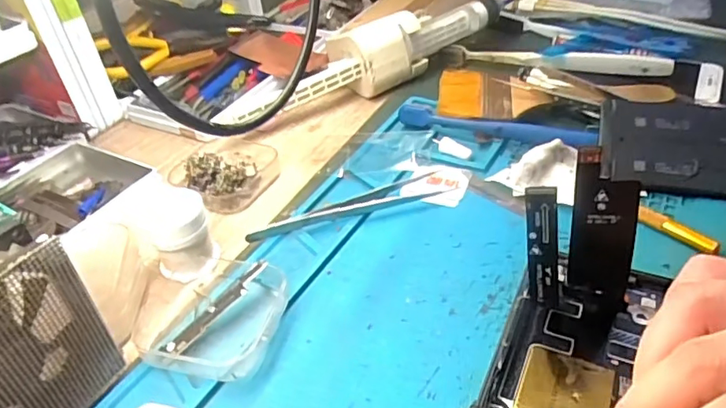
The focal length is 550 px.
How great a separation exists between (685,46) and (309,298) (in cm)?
39.6

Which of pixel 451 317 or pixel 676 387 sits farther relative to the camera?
pixel 451 317

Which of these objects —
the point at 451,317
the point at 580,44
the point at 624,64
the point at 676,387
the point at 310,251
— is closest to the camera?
the point at 676,387

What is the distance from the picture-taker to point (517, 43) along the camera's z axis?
529 mm

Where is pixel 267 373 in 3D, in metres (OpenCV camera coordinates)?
(-0.045, 0.079, 0.258)

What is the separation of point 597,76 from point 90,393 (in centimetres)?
39.8

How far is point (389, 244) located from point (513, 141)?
0.123m

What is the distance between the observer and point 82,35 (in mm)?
416

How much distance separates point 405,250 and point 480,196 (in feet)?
0.211

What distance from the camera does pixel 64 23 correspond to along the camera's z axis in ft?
1.310

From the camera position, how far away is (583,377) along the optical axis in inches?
9.41

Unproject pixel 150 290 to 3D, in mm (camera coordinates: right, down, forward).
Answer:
(-120, 49, 313)

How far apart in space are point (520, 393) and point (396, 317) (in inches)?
2.67

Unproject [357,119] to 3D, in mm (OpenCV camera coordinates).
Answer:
(-4, -67, 438)

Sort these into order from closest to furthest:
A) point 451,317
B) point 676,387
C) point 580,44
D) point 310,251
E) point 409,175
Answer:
1. point 676,387
2. point 451,317
3. point 310,251
4. point 409,175
5. point 580,44

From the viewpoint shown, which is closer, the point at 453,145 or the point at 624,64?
the point at 453,145

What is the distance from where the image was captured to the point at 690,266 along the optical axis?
0.209 metres

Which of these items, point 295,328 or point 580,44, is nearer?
point 295,328

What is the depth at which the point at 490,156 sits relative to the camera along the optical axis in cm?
37.5

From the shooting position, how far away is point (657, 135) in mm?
339

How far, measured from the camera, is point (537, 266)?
0.236 metres

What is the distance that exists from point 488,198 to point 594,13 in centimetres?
27.9

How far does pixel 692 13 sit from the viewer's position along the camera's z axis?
0.484 meters
